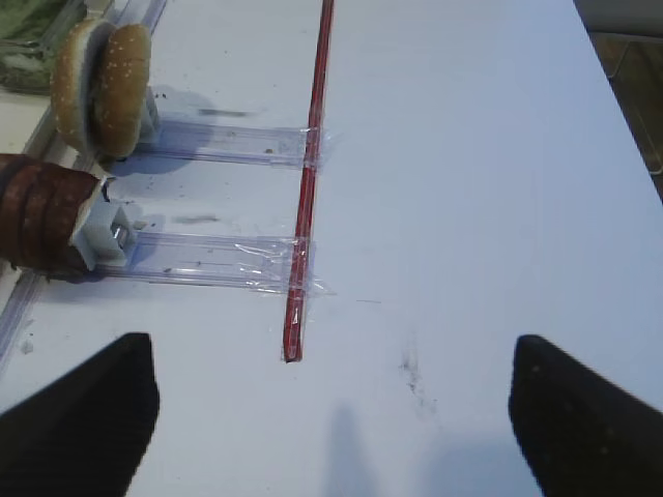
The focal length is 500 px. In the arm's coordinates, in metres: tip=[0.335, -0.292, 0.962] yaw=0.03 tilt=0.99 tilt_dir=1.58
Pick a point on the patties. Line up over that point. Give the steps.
Patties: at (41, 213)
Where the gripper would land: (322, 489)
Offset right in the picture ≈ -0.155 m
Offset up in the picture ≈ 0.127 m
Picture right, in the arm's axes = (cos(yaw), sin(yaw)) = (cos(0.03), sin(0.03)) = (1.000, 0.030)
Picture up, in the arm's axes = (-sin(yaw), cos(yaw)) = (-0.030, 1.000)
Move = offset right × picture right + offset up × picture up = -0.155 × (1.000, 0.030) + 0.127 × (-0.030, 1.000) = (-0.159, 0.122) m
Target = tip + move = (0.335, -0.292) + (-0.159, 0.122) = (0.176, -0.170) m
Distance to move = √((-0.159)² + 0.122²) = 0.200 m
Lined up already (within 0.02 m)? 0.200 ≥ 0.02, so no
